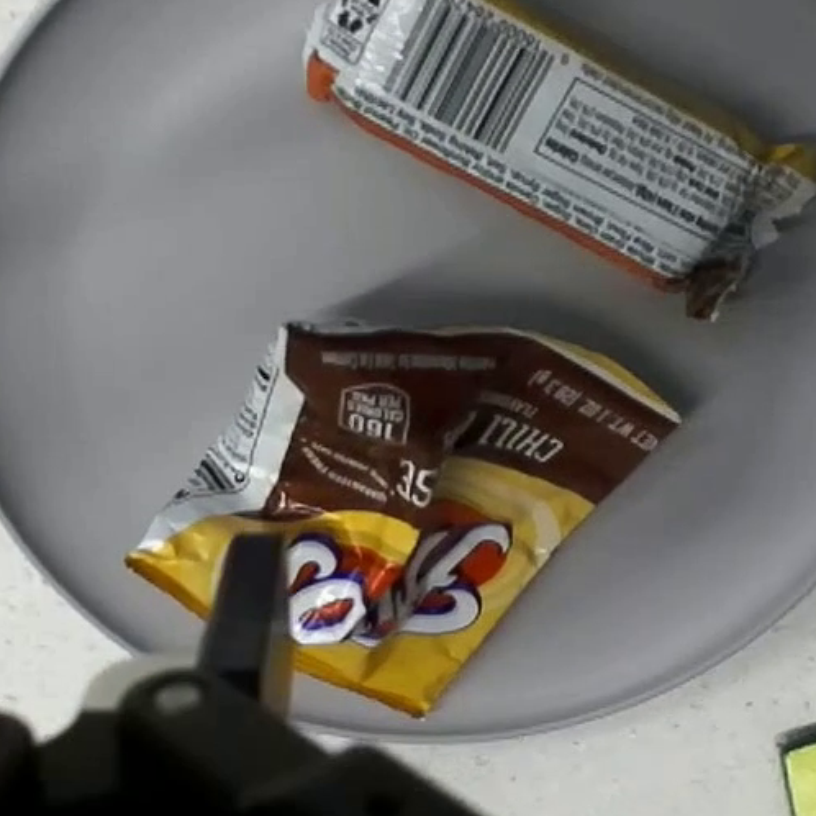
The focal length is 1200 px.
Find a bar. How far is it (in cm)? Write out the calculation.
Pixel: (554, 123)
Endpoints: (509, 204), (592, 59)
Size in the image = sqrt((592 - 509)^2 + (204 - 59)^2) = 167 px
True size: about 3.7 cm
Distance from the camera = focal length * true size / size in the image = 1200 * 3.7 / 167 = 26.6 cm
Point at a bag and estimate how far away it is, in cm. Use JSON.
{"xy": [402, 495], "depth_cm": 30.7}
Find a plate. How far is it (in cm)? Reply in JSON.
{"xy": [95, 240], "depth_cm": 31.7}
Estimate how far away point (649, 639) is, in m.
0.376
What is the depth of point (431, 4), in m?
0.266
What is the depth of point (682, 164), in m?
0.280
